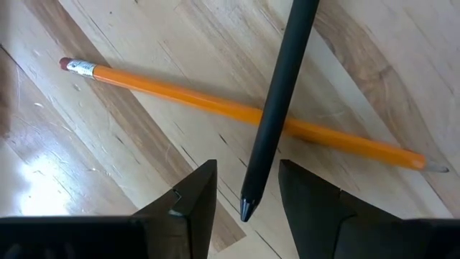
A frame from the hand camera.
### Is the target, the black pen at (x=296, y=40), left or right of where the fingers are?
Right

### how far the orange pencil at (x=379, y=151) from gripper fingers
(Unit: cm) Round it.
Approx. 6 cm

